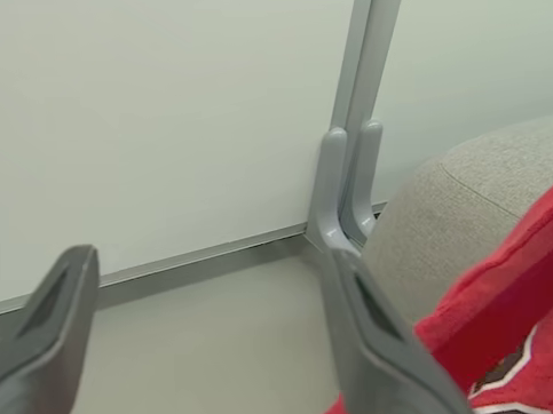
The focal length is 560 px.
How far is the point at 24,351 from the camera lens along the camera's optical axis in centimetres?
8.0

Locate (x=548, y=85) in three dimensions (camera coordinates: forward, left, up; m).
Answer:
(1.081, -0.480, 0.213)

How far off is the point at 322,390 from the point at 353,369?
2.212ft

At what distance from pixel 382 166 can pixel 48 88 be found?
21.95 inches

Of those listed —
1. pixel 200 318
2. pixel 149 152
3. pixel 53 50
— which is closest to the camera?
pixel 53 50

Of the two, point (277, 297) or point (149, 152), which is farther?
point (277, 297)

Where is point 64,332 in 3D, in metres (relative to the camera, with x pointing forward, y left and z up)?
(0.086, 0.035, -0.021)

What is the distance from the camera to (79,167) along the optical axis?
25.19 inches

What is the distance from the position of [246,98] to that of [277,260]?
33.3 cm

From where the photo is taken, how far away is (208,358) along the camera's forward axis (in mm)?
750

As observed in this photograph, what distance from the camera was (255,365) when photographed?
2.481ft

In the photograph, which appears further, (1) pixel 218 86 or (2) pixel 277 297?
(2) pixel 277 297

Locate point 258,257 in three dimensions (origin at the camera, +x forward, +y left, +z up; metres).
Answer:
(0.967, 0.030, -0.088)

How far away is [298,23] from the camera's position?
72.5 centimetres

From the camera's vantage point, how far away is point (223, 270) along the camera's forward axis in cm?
92.5

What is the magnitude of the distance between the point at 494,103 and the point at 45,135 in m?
0.76

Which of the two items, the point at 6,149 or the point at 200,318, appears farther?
the point at 200,318

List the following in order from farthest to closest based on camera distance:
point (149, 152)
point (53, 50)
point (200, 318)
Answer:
point (200, 318) → point (149, 152) → point (53, 50)

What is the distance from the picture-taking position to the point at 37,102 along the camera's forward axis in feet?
1.90

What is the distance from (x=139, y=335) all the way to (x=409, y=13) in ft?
1.92

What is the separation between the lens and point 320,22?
74.1 centimetres

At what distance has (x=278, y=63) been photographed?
73.4 centimetres

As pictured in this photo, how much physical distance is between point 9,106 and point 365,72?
1.596 ft
